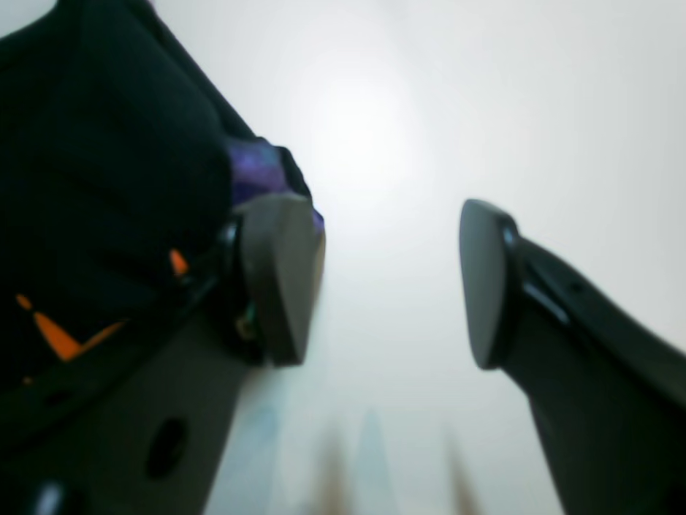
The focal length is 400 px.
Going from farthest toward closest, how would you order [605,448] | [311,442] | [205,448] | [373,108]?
[373,108] → [311,442] → [205,448] → [605,448]

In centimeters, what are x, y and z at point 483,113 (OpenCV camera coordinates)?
(8.3, -8.4, 22.7)

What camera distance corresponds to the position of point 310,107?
0.232m

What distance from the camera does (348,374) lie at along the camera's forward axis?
0.188 m

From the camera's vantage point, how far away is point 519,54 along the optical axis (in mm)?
238

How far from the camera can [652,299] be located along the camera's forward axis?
190mm

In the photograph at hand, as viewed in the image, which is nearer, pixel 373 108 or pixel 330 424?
pixel 330 424

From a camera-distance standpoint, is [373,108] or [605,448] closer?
[605,448]

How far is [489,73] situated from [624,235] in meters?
0.122

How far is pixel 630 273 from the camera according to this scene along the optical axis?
0.194m

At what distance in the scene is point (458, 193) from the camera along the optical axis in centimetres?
21.2

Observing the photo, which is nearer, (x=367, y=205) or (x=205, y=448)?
(x=205, y=448)

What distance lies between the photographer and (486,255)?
9.2cm

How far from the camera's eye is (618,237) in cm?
20.1

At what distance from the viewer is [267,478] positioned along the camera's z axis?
0.582 feet

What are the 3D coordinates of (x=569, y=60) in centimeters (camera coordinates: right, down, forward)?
(14.2, -12.3, 23.6)

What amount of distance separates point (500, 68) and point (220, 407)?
242 millimetres

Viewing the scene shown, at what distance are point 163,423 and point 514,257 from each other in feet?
0.236

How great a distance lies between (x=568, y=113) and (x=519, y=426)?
0.178 m

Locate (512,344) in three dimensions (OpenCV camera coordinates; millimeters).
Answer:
(38, 19, 86)

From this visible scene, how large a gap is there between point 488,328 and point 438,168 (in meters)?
0.144

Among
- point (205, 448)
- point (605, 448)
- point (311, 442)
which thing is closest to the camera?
point (605, 448)

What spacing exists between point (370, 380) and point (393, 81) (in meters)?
0.170
